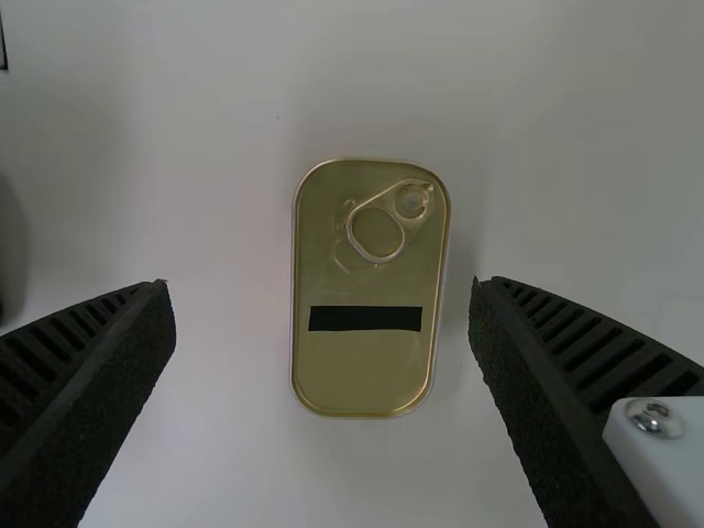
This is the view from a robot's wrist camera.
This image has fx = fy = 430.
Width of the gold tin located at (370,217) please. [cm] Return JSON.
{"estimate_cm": 5.5}
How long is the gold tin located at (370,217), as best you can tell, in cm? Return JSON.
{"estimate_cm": 9.8}
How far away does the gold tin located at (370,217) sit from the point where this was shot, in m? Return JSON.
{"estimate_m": 0.152}
